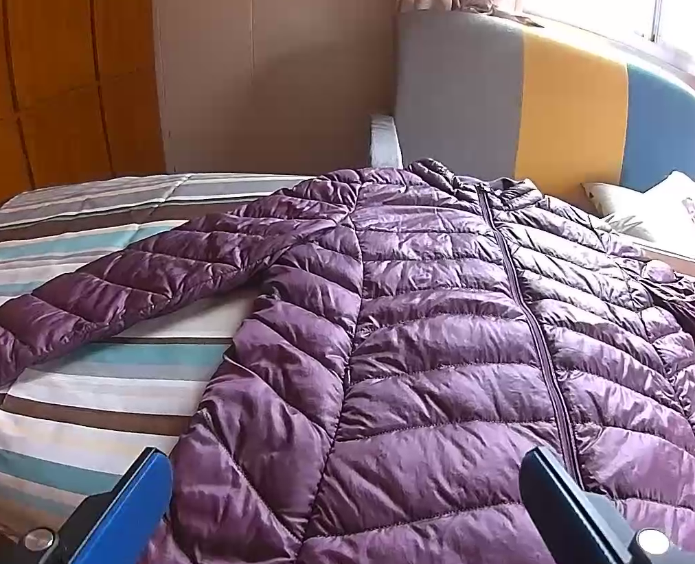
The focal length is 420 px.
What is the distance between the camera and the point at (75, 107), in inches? Its depth is about 40.4 inches.
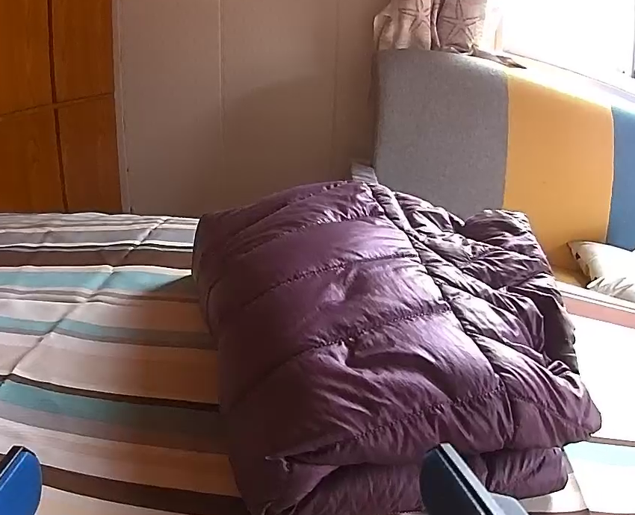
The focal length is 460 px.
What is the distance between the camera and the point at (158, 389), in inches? Its depth is about 13.2 inches.
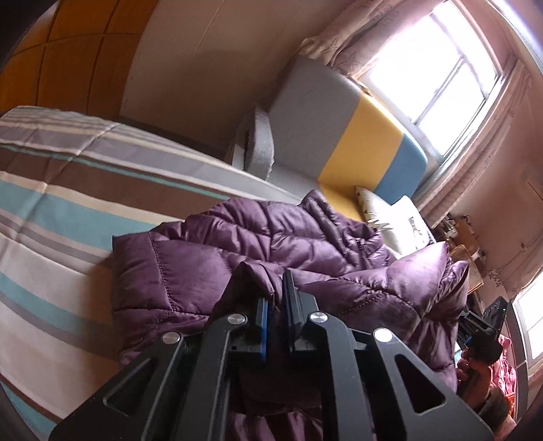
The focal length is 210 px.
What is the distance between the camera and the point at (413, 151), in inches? Its depth is about 39.8 inches.
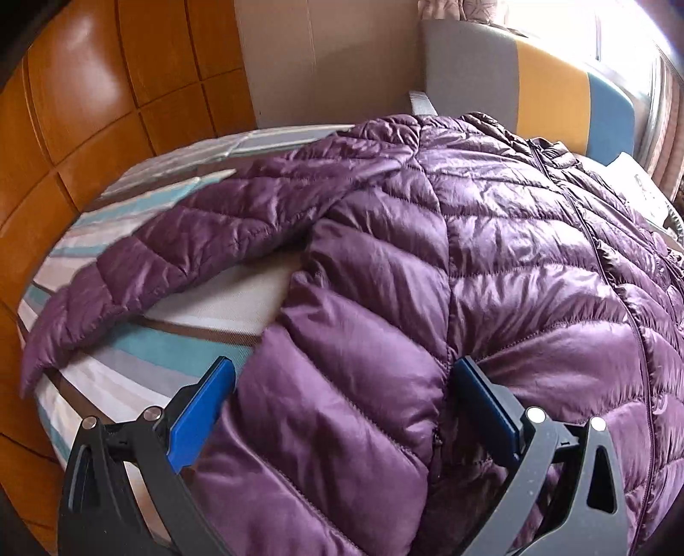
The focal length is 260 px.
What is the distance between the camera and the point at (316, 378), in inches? Its depth is about 3.7 inches.
